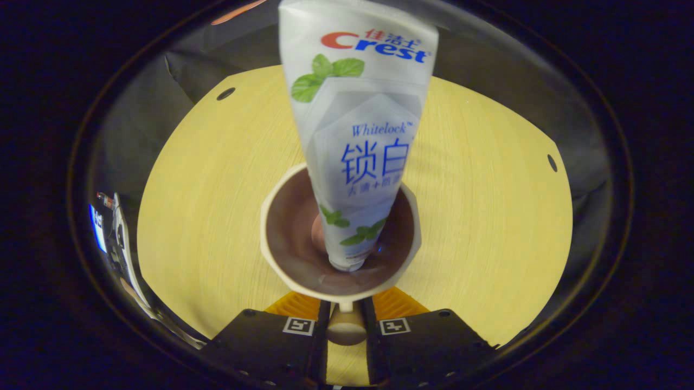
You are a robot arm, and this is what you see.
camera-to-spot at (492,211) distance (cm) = 15.8
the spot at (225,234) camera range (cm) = 16.4
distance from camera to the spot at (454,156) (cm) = 17.3
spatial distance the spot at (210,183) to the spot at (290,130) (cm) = 12.8
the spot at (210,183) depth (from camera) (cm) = 17.8
